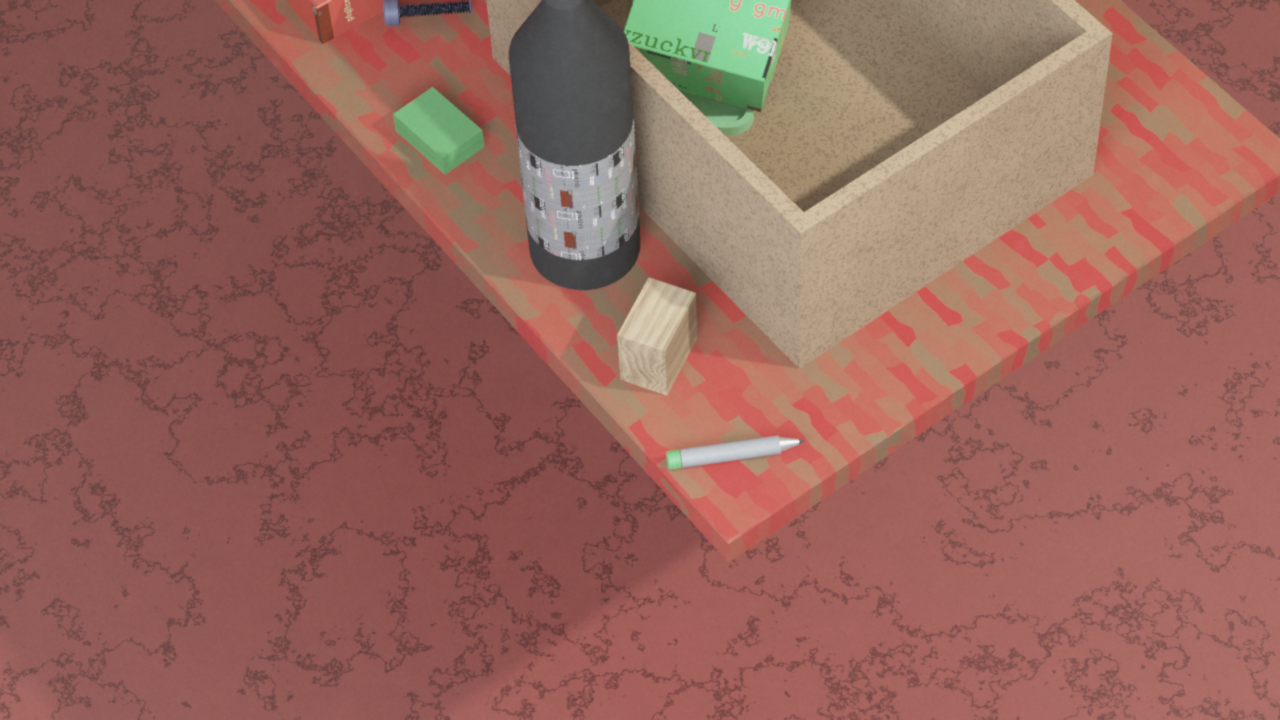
- Please report the distance between the lens and pixel x=779, y=283. (Unit: meters)
- 2.30 meters
- Estimate depth: the marker at x=729, y=451. (Unit: meters)
- 2.30 meters
- Can you tell how far pixel x=625, y=15 is from the camera (meters)?
- 2.57 meters
- Camera distance of the block at x=438, y=130 (meters)?
- 2.48 meters
- Camera distance of the bolt at x=417, y=10 (meters)?
- 2.56 meters
- Less than 1 meter between the lens and pixel x=880, y=43?
- no
- i need the depth for pixel x=40, y=270
(Unit: meters)
- 3.24 meters
- In this picture, how far from the camera is pixel x=609, y=246 (meters)?
- 2.37 meters
